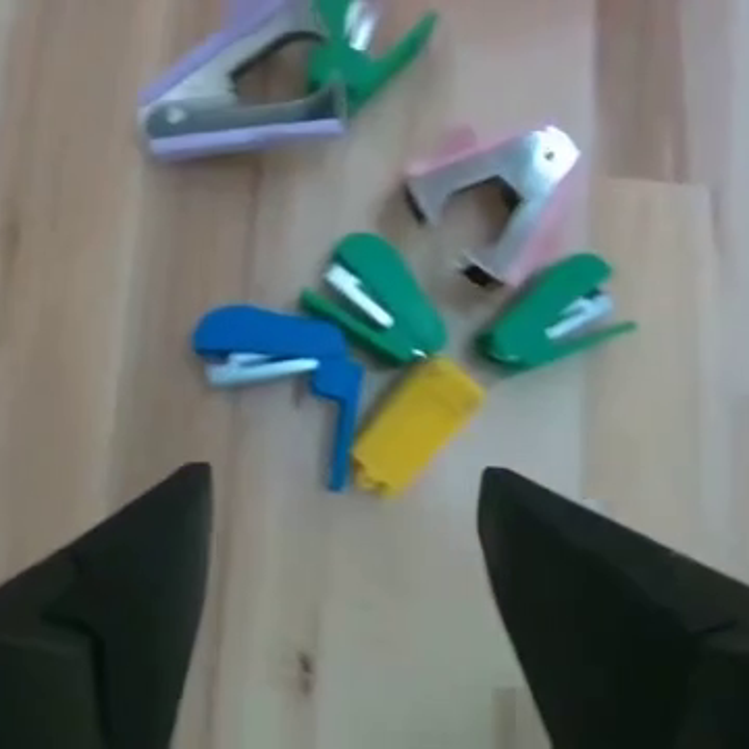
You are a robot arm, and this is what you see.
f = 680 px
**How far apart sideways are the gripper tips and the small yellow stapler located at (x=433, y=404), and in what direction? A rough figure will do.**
Something like 3 cm right.

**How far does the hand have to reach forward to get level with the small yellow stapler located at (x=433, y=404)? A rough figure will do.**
Close to 6 cm.

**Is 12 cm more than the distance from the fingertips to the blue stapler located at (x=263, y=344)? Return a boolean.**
true

